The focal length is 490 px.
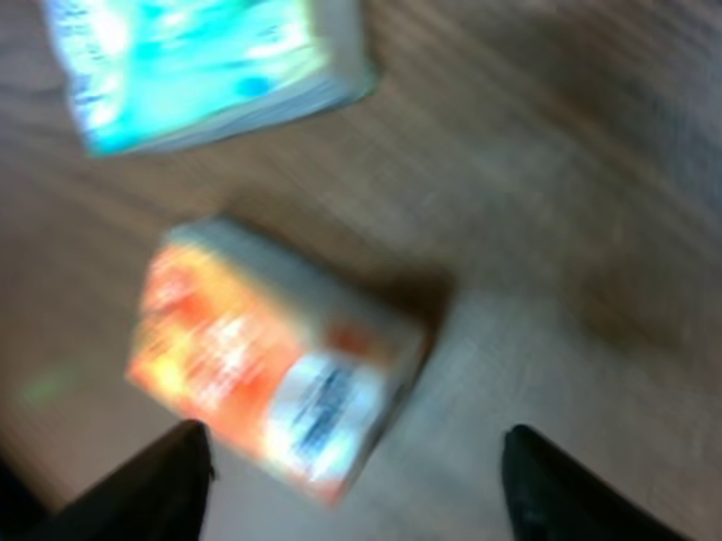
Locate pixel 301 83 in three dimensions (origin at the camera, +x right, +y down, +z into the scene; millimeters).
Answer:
(-12, -39, 102)

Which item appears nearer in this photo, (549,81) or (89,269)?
(549,81)

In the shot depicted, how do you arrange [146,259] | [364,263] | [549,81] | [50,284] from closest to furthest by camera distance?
[549,81]
[364,263]
[146,259]
[50,284]

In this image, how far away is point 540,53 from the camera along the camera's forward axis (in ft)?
0.333

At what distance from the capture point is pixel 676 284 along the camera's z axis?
0.103 meters

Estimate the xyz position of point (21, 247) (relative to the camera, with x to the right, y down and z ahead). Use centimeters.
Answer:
(-13.9, -1.0, 19.9)

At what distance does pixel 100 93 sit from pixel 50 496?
0.738 ft

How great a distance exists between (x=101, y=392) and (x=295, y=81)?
165 mm

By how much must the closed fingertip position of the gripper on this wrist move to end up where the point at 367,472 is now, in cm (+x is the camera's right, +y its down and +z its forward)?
(0.3, 2.9, 5.8)

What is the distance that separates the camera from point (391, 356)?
11.5 centimetres

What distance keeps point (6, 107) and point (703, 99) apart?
217 millimetres

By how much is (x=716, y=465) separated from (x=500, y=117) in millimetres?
92

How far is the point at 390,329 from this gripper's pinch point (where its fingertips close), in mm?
36

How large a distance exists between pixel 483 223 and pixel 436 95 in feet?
0.104

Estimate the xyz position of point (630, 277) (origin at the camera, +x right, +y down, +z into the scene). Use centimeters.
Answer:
(5.9, 0.1, 10.6)

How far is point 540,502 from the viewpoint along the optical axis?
75 mm

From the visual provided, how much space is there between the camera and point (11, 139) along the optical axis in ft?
0.599

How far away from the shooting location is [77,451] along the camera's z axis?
22.3 centimetres

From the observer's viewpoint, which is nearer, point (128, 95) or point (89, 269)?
point (128, 95)

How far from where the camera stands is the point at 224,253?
131 millimetres

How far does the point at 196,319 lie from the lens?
125 millimetres

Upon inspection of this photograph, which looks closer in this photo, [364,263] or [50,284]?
[364,263]

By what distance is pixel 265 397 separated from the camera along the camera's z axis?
120mm

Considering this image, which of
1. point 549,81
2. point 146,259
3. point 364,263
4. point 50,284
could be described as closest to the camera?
point 549,81

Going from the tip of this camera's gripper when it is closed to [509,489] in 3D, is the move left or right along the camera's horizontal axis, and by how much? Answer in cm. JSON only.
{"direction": "right", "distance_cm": 2.8}

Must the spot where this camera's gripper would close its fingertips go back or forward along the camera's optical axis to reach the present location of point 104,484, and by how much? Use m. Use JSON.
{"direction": "back", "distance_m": 0.028}

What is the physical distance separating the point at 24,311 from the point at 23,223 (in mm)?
42
